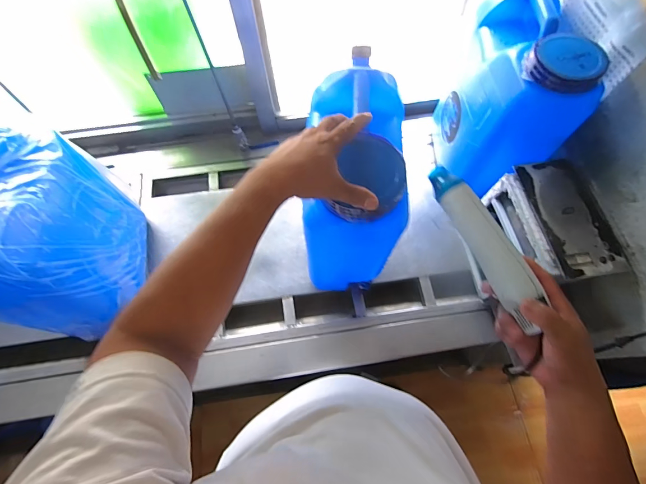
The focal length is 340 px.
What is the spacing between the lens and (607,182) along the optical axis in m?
0.619

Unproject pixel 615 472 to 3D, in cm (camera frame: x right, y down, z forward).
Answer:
(28.5, 22.4, 32.6)

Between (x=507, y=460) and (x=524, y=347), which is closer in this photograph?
(x=524, y=347)

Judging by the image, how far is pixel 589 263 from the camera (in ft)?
1.960

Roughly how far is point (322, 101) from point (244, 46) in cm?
32.8

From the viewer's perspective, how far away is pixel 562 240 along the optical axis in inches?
23.97

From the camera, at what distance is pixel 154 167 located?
1005 mm

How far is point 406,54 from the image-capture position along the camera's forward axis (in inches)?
55.79

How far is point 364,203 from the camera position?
39.5cm

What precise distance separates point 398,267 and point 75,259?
0.688 meters

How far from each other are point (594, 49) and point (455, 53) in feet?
2.913

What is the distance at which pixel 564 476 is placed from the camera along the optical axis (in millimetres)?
345

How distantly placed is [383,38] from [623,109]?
42.87 inches

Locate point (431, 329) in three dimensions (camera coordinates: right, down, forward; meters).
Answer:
(0.270, 0.217, 0.834)

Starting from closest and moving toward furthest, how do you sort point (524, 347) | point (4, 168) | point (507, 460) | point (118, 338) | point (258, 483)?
1. point (258, 483)
2. point (118, 338)
3. point (524, 347)
4. point (4, 168)
5. point (507, 460)

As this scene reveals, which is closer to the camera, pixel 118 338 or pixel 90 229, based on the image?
pixel 118 338

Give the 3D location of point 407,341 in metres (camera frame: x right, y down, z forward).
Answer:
(0.212, 0.250, 0.841)

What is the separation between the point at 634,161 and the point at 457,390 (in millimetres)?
1147

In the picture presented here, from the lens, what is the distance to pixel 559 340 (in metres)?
0.338

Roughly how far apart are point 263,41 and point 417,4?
851 millimetres

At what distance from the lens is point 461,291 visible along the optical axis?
883 millimetres

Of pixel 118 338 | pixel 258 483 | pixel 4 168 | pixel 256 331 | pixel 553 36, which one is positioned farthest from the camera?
pixel 256 331

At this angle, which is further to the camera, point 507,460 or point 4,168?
point 507,460
